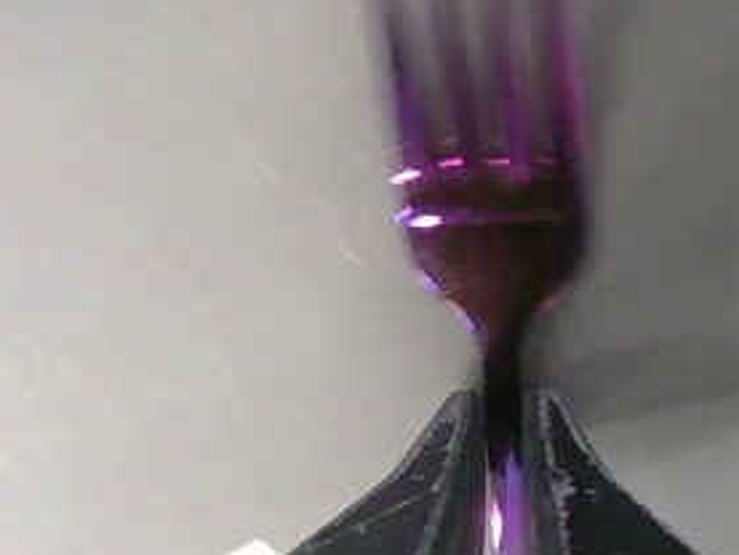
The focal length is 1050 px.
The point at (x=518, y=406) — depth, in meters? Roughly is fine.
0.13 m.
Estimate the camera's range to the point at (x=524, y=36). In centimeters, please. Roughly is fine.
I'd say 12 cm.
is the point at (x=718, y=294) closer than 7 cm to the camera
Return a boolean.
False
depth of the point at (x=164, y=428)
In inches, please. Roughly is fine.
Depth: 6 in.
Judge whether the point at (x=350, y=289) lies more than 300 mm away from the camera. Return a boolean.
False
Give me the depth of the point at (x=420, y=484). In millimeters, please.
The depth is 101 mm.
